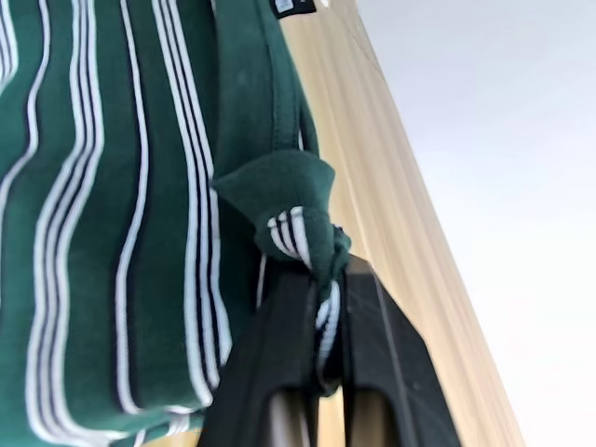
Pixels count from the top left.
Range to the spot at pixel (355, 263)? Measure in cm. 7.2
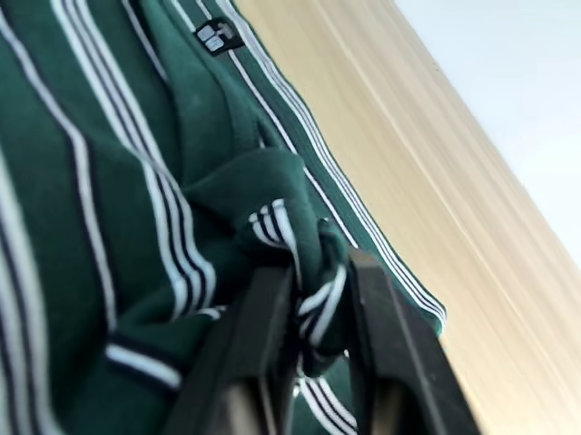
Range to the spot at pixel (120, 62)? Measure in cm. 11.7
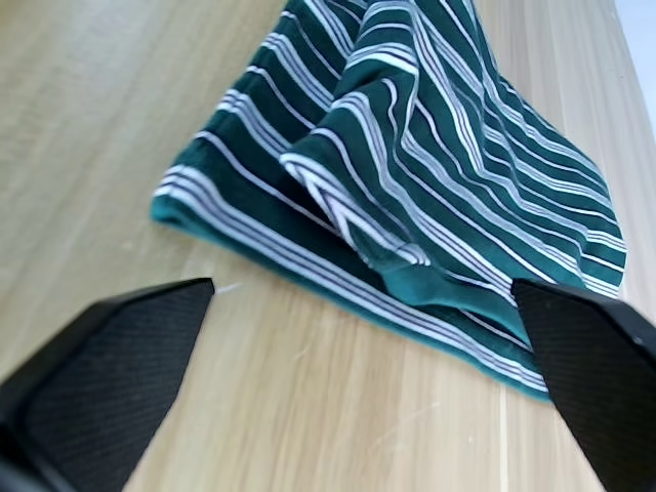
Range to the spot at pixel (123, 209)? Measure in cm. 10.5
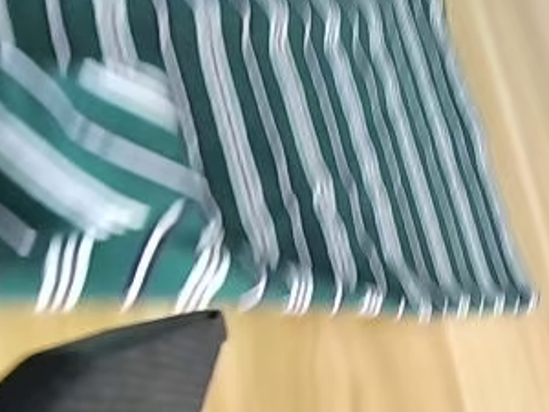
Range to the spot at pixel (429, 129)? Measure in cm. 35.0
